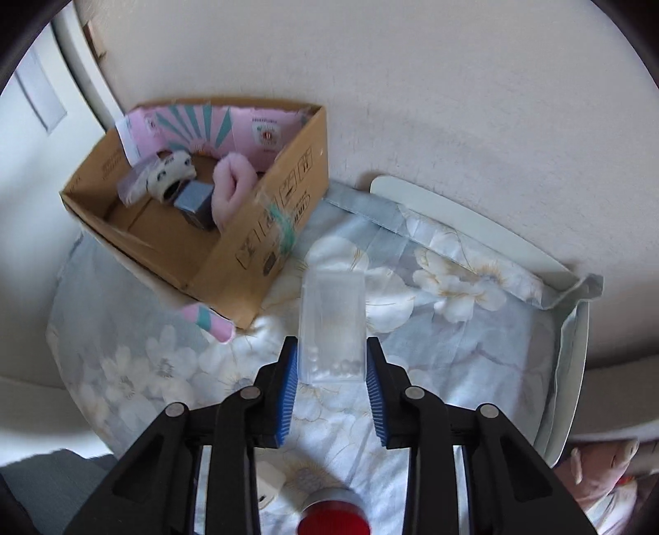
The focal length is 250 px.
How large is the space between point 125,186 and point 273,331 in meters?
0.335

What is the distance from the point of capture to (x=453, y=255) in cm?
25.7

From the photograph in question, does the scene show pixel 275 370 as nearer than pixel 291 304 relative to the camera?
Yes

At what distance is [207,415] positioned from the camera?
7.0 cm

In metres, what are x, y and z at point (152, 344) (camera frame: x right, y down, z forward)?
(-0.194, 0.077, 0.221)

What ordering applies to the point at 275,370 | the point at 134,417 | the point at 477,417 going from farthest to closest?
the point at 134,417, the point at 275,370, the point at 477,417

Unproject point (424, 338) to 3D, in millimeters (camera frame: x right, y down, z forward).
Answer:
(94, 63, 233)

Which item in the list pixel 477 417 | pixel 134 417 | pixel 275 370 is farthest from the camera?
pixel 134 417

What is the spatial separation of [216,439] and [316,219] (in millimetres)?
252

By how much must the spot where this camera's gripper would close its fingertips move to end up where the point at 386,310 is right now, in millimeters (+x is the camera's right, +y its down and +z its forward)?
(56, -1, 118)

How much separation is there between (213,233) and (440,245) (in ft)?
0.860

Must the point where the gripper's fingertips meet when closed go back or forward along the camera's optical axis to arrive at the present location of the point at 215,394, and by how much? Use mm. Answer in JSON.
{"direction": "forward", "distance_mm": 77}

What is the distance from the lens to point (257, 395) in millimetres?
77

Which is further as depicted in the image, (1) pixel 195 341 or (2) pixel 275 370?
(1) pixel 195 341

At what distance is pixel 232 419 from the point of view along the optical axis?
0.208ft

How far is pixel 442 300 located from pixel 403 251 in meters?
0.069

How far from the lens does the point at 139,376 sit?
0.205 meters

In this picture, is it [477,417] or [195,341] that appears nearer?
[477,417]

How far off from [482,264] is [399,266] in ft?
0.334

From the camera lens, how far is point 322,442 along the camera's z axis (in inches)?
7.87

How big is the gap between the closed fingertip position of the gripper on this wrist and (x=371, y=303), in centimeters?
12.8

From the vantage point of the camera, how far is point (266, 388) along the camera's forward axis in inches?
3.30

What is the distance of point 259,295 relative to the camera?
237 mm

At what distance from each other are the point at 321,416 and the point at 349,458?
59mm

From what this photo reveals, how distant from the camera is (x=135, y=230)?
0.278m

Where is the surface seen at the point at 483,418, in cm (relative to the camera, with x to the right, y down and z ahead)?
(5.0, 4.7, 6.1)

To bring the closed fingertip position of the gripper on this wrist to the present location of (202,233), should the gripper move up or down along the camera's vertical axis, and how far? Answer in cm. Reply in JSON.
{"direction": "up", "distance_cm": 8.6}
